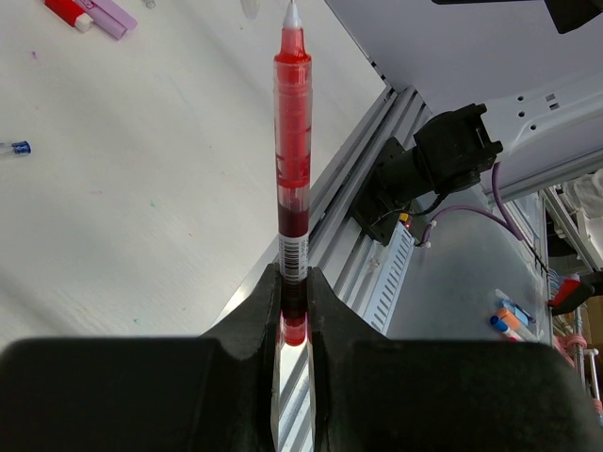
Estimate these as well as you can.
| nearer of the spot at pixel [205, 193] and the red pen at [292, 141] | the red pen at [292, 141] |
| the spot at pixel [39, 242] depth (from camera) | 0.227 metres |
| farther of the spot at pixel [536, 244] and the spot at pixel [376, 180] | the spot at pixel [536, 244] |
